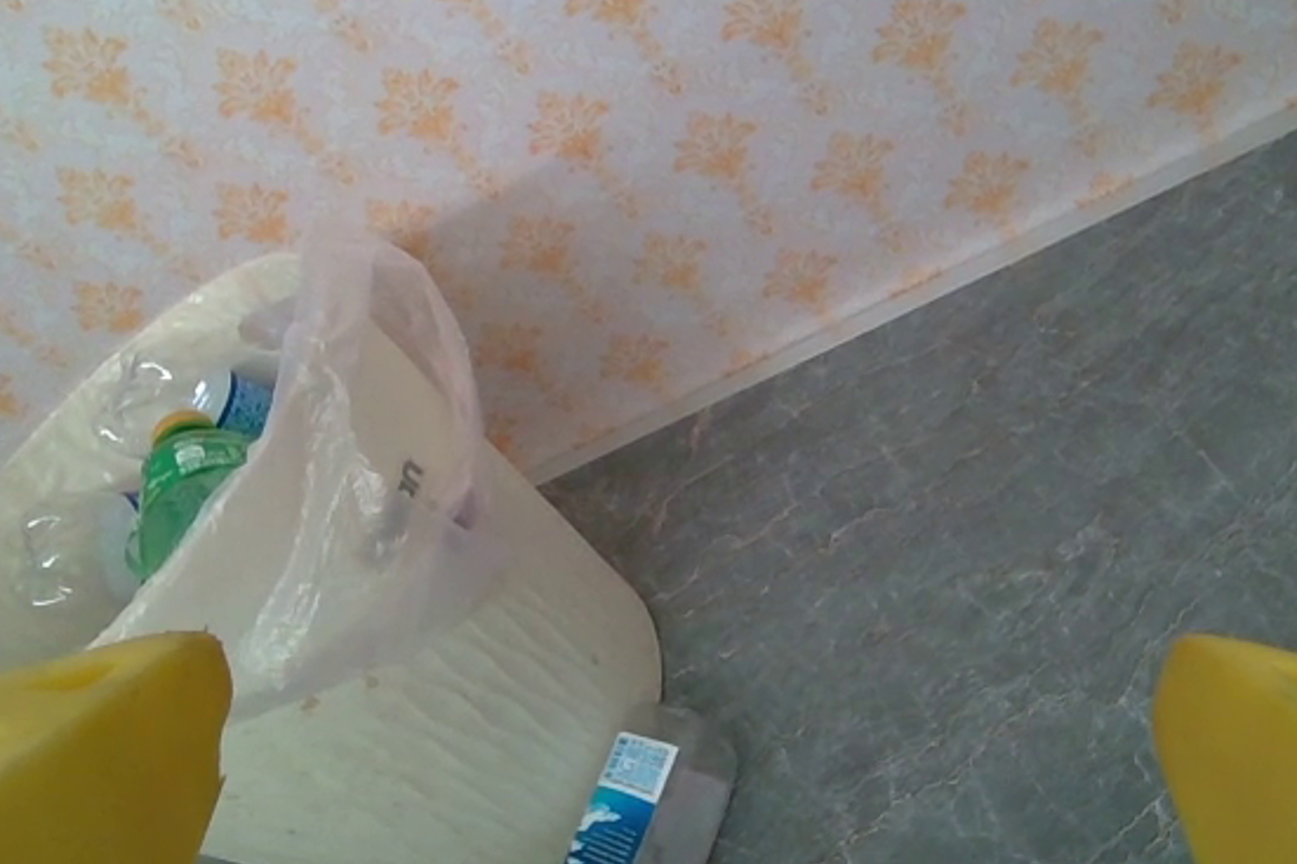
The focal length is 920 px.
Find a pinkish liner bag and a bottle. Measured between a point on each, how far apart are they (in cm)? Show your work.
Pinkish liner bag: pixel (366, 460), depth ≈ 34.1 cm
Bottle: pixel (639, 822), depth ≈ 43.3 cm
Offset in the image plane ≈ 20.8 cm
Depth offset = 43.3 - 34.1 = 9.2 cm
Straight-line distance = √(offset in the image plane² + depth offset²) = √(20.8² + 9.2²) = 22.7 cm
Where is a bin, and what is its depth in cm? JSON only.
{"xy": [436, 721], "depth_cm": 40.2}
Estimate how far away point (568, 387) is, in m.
0.72
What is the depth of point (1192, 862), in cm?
35.8
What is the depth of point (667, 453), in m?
0.68
